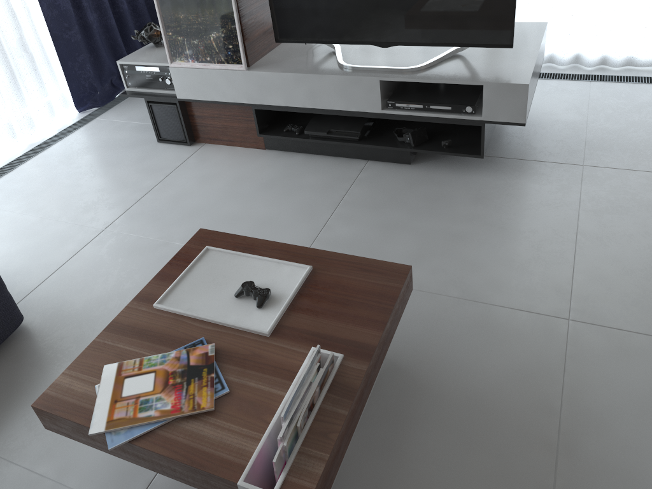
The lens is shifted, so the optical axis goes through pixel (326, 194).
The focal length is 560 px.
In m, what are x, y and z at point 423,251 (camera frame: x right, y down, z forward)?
(0.41, 0.24, 2.35)

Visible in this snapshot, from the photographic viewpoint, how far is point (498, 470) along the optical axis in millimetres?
1534

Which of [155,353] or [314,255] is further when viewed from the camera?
[314,255]

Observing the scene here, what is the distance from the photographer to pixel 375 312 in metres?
1.61

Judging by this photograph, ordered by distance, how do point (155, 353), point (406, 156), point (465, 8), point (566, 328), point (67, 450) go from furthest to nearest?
point (406, 156)
point (465, 8)
point (566, 328)
point (67, 450)
point (155, 353)

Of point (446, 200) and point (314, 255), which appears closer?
point (314, 255)

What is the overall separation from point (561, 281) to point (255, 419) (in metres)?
1.31

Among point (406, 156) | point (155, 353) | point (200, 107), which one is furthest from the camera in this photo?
point (200, 107)

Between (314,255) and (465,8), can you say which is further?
(465,8)

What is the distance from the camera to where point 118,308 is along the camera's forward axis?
2262 mm

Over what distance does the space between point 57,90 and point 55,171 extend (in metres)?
0.85

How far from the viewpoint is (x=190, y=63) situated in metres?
3.09

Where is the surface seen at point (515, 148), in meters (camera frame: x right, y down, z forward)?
(1.00, -0.24, 2.97)

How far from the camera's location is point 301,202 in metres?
2.76

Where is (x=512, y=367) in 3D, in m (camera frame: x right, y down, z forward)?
(0.60, 0.56, 1.81)

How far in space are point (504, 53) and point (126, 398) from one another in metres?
2.27

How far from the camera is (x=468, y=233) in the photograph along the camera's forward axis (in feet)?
7.92

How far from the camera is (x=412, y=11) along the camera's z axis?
2654 mm

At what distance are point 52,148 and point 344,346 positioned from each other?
288 cm

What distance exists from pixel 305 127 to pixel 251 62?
45 centimetres

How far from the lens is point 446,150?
277cm

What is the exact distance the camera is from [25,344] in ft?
7.05

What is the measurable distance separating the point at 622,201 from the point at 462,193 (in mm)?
687
